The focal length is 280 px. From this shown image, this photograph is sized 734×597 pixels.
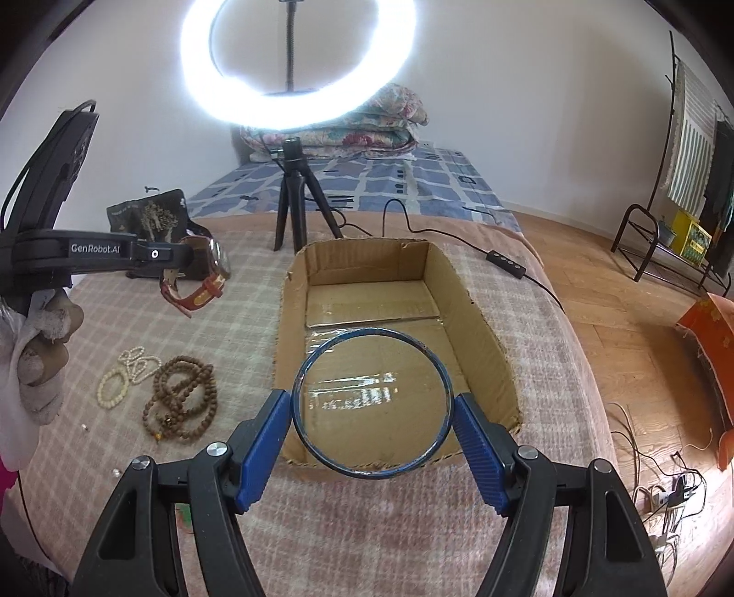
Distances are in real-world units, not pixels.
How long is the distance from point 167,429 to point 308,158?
3.569 feet

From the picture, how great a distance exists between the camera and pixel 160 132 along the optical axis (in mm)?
530

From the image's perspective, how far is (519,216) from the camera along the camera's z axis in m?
1.426

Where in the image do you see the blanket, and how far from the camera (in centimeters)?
[183,331], 30.7 centimeters

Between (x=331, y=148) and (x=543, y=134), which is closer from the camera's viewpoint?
(x=331, y=148)

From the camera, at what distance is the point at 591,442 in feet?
0.659

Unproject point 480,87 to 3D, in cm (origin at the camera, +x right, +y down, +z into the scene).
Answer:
(59.4, -122.4, 102.9)

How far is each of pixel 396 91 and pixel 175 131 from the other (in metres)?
0.778

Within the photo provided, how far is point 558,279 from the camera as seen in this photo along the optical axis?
98.4 centimetres

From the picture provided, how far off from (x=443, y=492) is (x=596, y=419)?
19.4cm

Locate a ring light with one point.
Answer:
(298, 60)

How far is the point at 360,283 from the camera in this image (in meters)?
0.367

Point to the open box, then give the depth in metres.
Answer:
[477, 317], 0.246 metres

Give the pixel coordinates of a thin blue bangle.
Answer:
(372, 473)

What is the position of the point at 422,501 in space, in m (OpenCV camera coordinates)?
(0.042, 0.142, 0.185)

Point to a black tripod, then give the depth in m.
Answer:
(291, 198), 0.326 m

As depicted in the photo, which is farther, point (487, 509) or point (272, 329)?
point (272, 329)

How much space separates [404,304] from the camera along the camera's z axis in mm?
338

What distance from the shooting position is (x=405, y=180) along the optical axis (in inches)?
30.71

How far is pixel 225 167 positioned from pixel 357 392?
1.135m

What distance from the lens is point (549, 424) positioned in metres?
0.224

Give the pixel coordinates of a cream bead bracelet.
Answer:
(110,391)

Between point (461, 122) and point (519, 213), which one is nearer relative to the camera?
point (461, 122)
